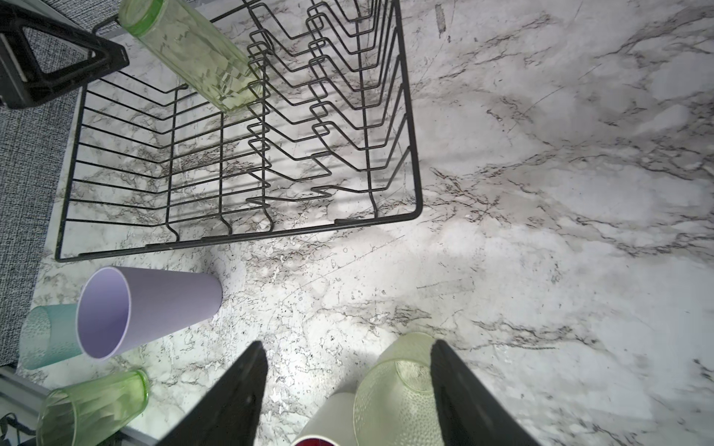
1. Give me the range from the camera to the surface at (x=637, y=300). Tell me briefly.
Roughly 21.7 cm.
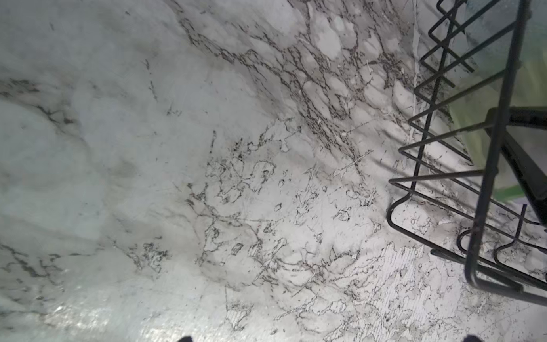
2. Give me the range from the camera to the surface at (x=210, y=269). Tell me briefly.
Roughly 18.8 cm.
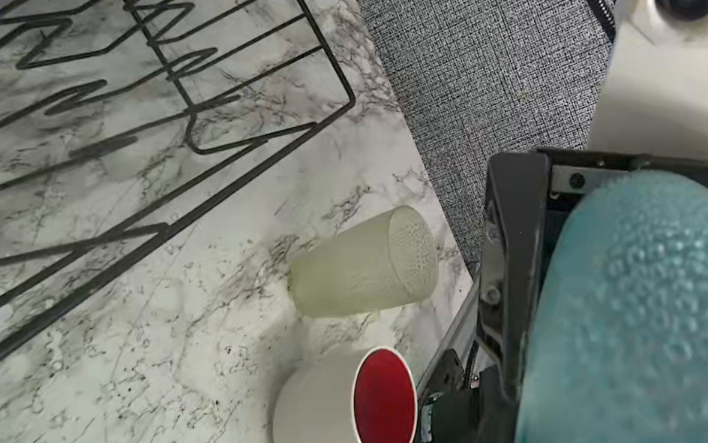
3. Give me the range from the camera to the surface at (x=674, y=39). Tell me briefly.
Roughly 13.6 cm.
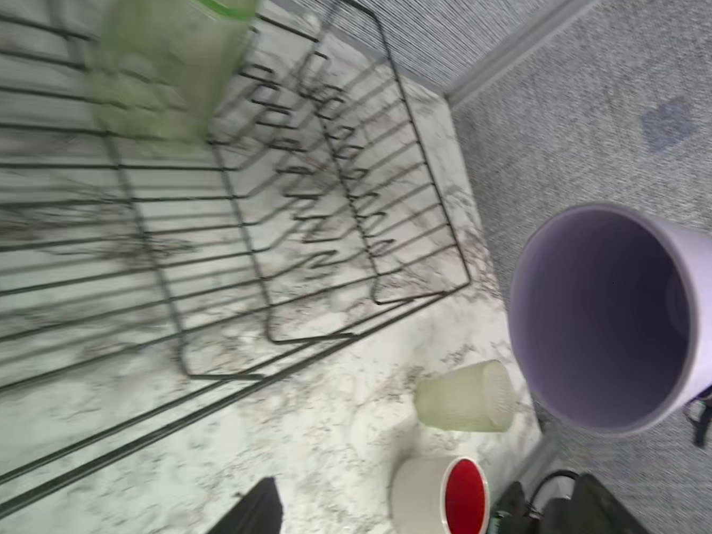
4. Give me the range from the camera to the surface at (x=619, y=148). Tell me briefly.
Roughly 59.0 cm.
